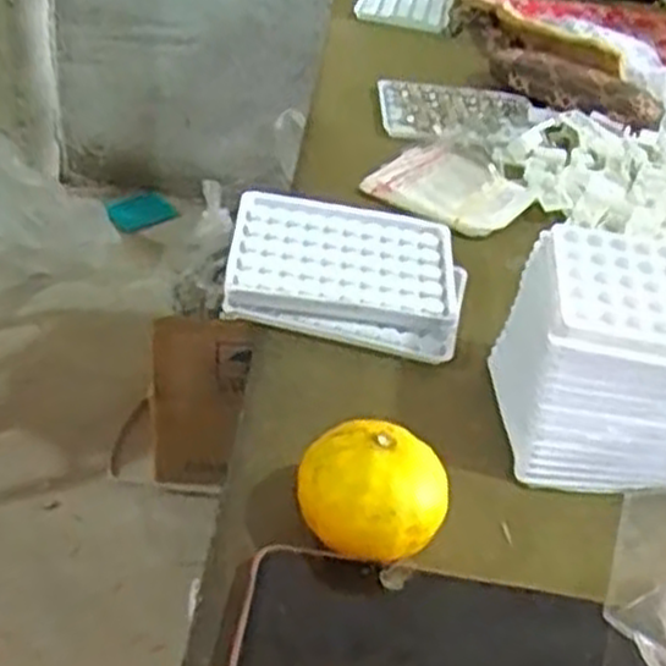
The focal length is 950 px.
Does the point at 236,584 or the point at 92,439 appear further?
the point at 92,439

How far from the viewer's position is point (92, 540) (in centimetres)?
127.3

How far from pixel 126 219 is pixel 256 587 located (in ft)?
5.312

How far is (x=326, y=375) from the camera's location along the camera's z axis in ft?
1.644

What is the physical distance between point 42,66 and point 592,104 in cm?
119.5

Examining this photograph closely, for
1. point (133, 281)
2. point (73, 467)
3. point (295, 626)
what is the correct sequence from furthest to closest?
point (133, 281) → point (73, 467) → point (295, 626)

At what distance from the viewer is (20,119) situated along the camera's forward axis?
166.4cm

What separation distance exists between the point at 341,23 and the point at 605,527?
1.916ft

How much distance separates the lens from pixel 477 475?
0.453 m

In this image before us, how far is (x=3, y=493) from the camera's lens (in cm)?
134.9

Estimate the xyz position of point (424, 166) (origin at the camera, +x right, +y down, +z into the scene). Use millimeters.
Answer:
(66, -119, 680)

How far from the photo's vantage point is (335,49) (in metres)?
0.829

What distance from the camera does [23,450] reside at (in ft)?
4.578

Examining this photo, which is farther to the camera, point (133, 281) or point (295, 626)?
point (133, 281)

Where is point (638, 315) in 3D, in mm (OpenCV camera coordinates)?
(137, -8, 431)

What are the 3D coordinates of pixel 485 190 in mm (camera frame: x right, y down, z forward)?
(108, -101, 672)

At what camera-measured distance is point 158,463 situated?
4.467ft

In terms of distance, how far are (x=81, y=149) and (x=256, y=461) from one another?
1652 millimetres

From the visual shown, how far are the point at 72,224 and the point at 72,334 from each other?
240mm

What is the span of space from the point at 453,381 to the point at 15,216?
1.254 m

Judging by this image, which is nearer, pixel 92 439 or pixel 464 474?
pixel 464 474

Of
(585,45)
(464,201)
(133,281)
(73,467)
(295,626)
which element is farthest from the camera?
(133,281)

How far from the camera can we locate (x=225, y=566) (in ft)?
1.296
